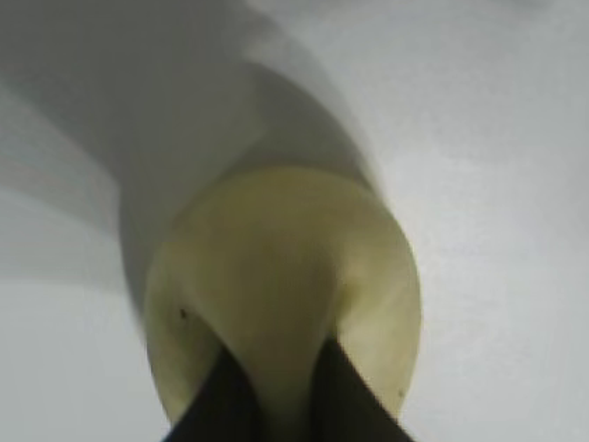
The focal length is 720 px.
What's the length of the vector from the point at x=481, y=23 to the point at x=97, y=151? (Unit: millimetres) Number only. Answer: 70
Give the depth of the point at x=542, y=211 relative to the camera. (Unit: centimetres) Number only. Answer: 14.3
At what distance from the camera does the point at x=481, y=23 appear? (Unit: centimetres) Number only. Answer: 12.1
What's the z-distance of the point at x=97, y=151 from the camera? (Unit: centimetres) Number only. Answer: 12.8
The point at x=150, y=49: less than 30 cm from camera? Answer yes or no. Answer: Yes.
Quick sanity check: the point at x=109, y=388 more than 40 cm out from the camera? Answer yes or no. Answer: No.
